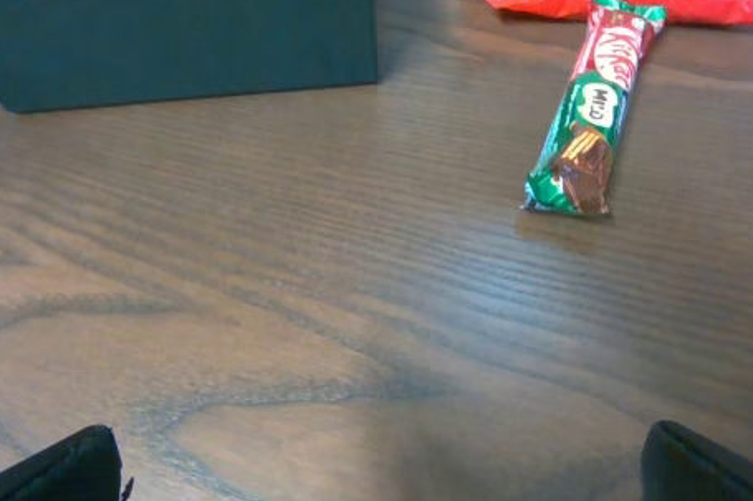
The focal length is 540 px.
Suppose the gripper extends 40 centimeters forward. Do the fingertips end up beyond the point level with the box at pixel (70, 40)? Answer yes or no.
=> Yes
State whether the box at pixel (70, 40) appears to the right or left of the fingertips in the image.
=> Left
